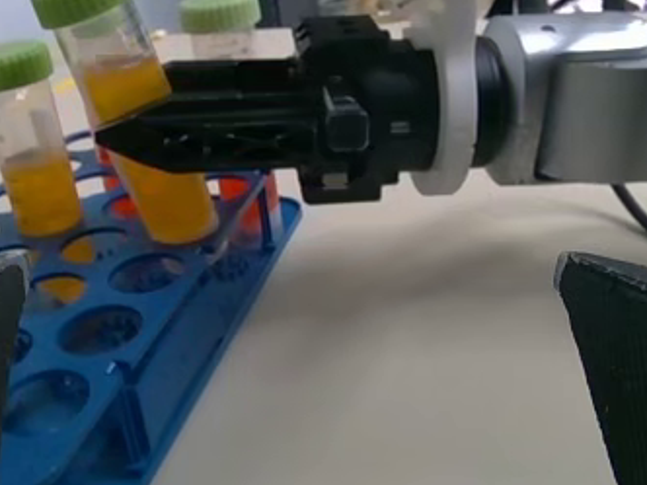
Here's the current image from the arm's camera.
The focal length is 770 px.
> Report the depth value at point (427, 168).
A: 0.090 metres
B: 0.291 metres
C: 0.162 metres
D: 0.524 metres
B
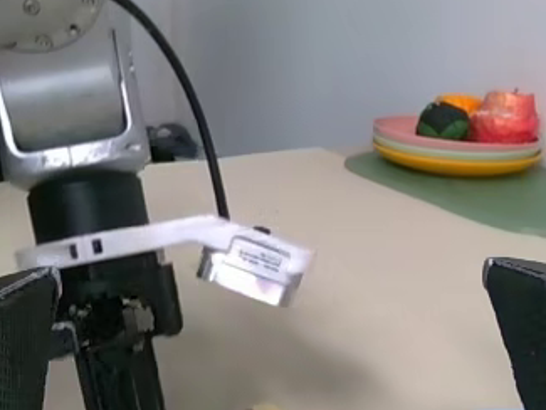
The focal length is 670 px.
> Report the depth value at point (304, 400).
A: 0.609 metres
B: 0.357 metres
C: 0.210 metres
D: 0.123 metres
B
